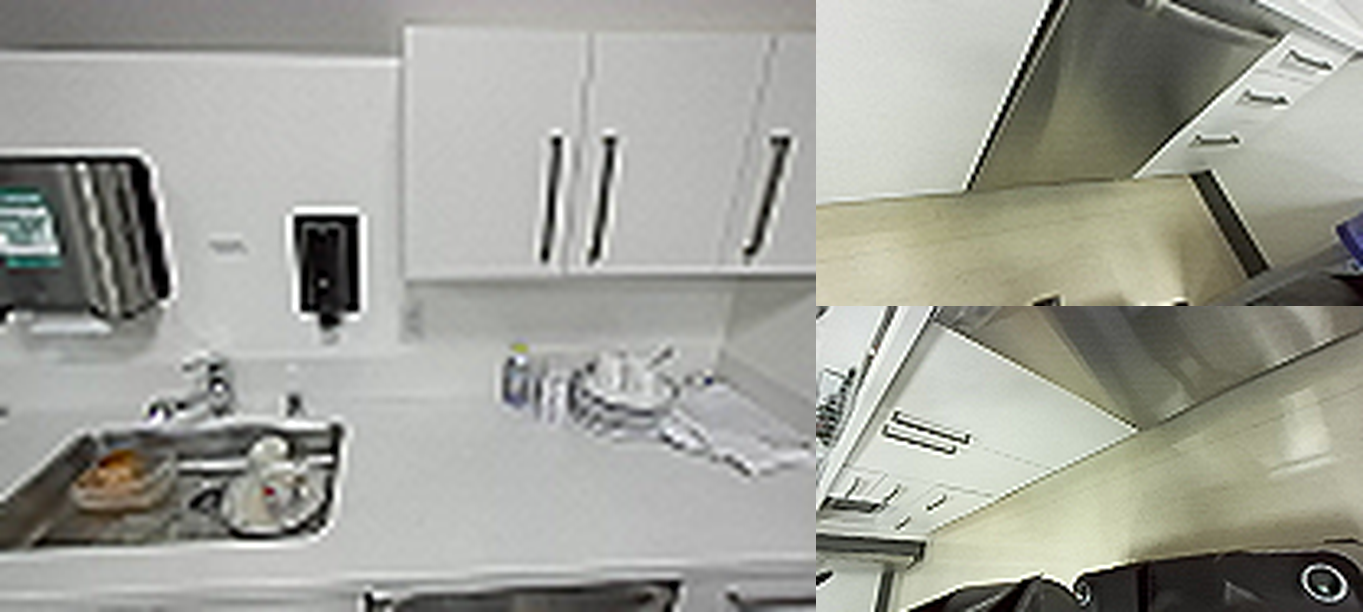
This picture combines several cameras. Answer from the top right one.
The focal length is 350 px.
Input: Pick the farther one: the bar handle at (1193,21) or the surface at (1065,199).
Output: the surface at (1065,199)
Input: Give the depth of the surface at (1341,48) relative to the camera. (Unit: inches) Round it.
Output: about 40 in
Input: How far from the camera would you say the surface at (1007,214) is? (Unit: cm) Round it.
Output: about 111 cm
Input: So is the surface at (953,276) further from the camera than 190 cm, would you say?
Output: no
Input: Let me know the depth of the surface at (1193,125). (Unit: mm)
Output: about 1131 mm
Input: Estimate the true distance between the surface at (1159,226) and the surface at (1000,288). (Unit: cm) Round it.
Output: about 68 cm
